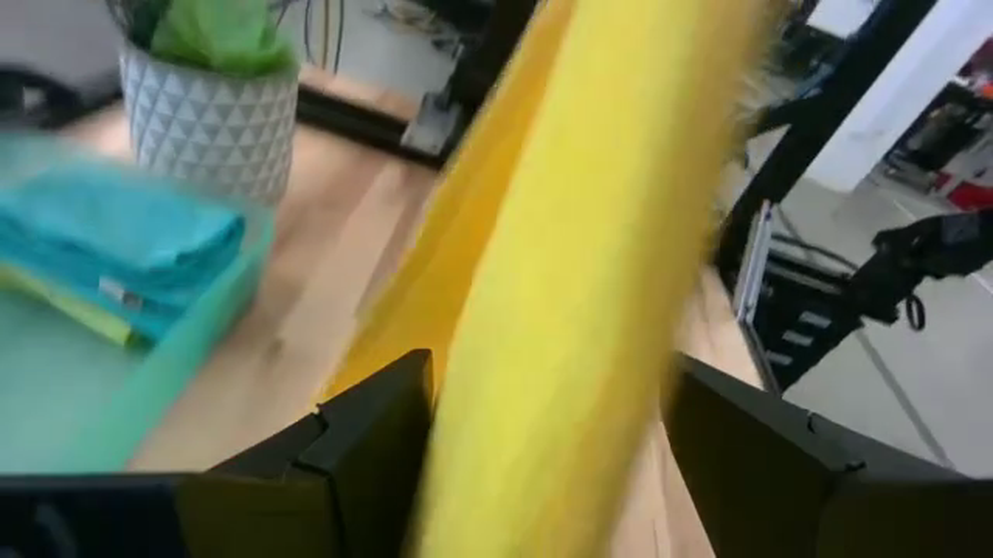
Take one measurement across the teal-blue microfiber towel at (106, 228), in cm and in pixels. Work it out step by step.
Physical size ~ 13.7 cm
Edges: (21, 183), (209, 284)
Size in pixels = sqrt((209 - 21)**2 + (284 - 183)**2) = 213 px
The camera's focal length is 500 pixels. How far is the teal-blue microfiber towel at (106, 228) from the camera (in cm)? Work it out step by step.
Depth = focal length * physical size / size in pixels = 500 * 13.7 / 213 = 32.2 cm
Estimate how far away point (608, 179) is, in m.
0.078
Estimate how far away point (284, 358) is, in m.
0.354
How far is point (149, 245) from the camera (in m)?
0.319
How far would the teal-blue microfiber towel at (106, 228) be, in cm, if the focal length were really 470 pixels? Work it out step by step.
Depth = focal length * physical size / size in pixels = 470 * 13.7 / 213 = 30.2 cm
